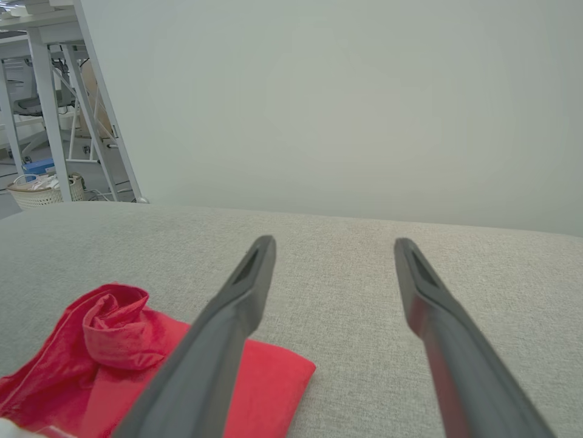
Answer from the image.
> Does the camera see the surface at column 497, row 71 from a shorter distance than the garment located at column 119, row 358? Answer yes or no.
No
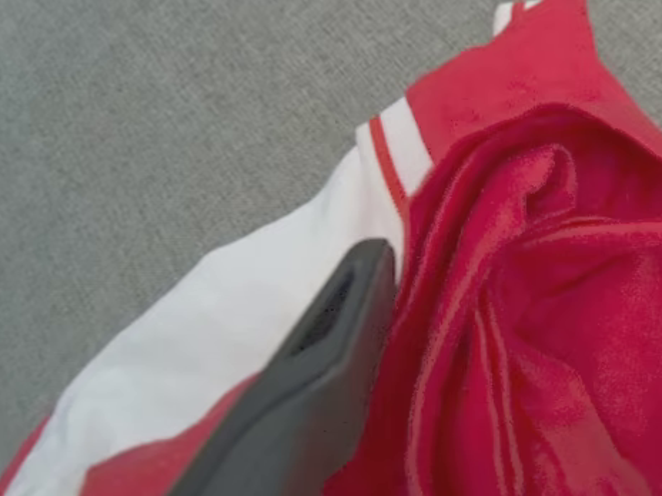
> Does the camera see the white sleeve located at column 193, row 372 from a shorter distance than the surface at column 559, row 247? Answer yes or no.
No
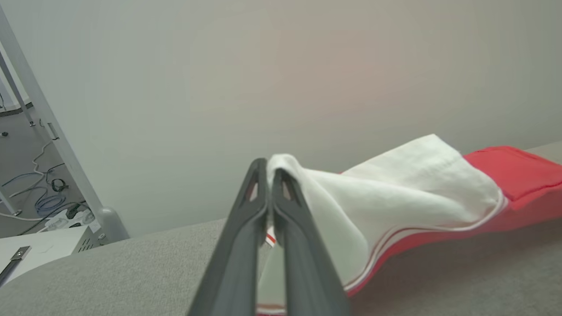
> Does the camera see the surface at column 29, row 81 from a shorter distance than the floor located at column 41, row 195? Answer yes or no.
Yes
